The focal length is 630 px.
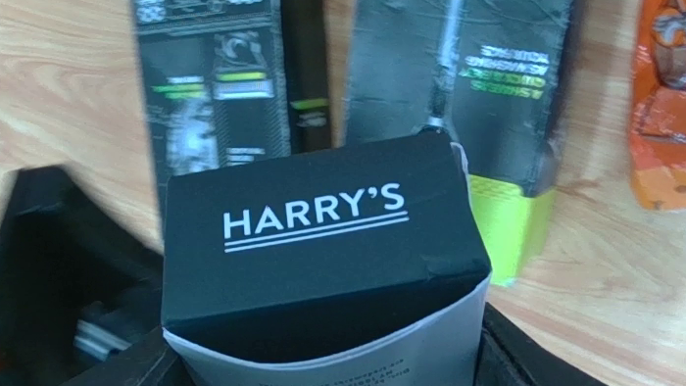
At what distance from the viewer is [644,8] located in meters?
0.282

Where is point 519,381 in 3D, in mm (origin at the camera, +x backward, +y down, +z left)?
(-90, 27, -26)

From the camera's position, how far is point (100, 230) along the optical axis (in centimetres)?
19.8

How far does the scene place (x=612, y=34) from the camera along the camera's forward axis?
0.305 meters

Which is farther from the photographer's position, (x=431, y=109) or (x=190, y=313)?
(x=431, y=109)

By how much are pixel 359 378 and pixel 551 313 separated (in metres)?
0.265

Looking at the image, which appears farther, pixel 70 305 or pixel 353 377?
pixel 70 305

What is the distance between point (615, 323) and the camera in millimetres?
327

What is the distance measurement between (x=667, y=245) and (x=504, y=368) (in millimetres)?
253

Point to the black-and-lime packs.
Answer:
(227,47)

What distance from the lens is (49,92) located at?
1.577 ft

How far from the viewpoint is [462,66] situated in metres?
0.286

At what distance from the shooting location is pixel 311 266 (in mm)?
98

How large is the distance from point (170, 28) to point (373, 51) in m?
0.122

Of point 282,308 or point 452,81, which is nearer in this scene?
point 282,308

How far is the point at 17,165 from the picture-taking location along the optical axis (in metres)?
0.513

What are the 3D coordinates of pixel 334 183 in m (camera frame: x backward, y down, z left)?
(-0.109, -0.001, 0.001)

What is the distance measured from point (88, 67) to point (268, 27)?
0.197 meters
